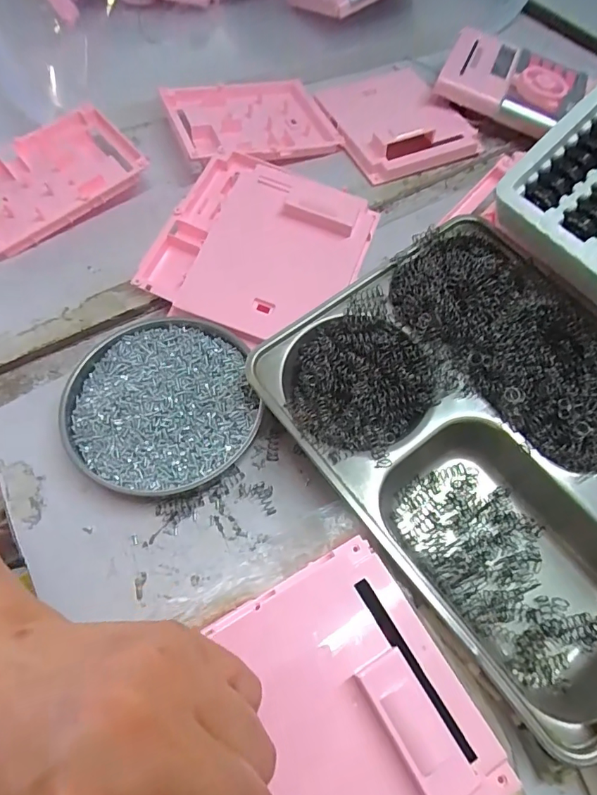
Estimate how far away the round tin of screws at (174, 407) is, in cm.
33.8
